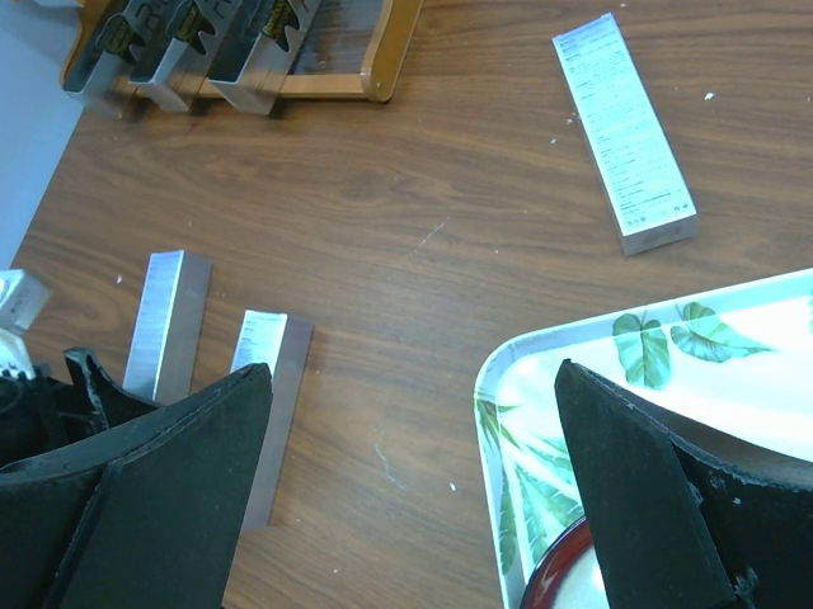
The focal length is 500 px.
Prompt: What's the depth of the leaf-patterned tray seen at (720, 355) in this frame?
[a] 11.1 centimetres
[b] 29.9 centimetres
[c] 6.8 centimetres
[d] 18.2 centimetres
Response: b

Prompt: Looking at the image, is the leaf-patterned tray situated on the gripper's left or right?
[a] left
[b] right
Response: b

